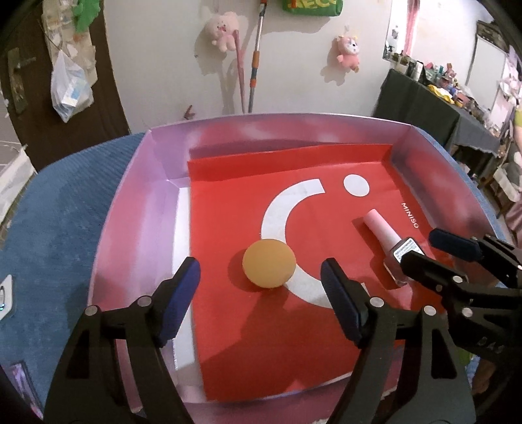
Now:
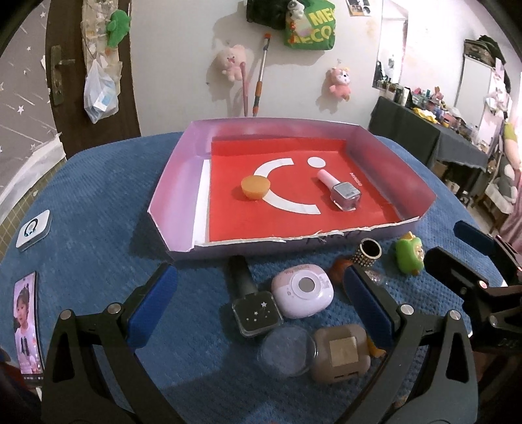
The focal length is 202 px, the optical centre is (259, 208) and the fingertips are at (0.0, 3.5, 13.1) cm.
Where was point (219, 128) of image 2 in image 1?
[200, 135]
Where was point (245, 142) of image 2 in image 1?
[245, 156]
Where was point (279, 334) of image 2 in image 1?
out of view
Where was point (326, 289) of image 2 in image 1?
out of view
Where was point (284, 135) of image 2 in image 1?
[305, 141]
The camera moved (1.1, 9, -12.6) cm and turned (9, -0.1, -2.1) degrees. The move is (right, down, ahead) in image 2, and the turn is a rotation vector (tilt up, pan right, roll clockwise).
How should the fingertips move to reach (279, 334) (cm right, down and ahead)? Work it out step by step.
Same point in image 1: out of view, so can't triangulate
Depth ≈ 11.6 cm
Right of the camera ≈ 1.4 cm
Down from the camera ≈ 8.4 cm
From the fingertips = (right, down, depth) - fingertips = (1.4, 8.4, 11.6) - (0.0, 3.5, 13.1) = (1.4, 4.9, -1.5) cm
Between the fingers? no
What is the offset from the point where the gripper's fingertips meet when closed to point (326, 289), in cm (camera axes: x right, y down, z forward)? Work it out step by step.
Same point in image 1: out of view, so can't triangulate
Depth ≈ 15.0 cm
Right of the camera ≈ 5.5 cm
Down from the camera ≈ 6.6 cm
From the fingertips = (right, down, depth) - fingertips = (5.5, 6.6, 15.0) - (0.0, 3.5, 13.1) = (5.5, 3.1, 1.9) cm
Between the fingers? no
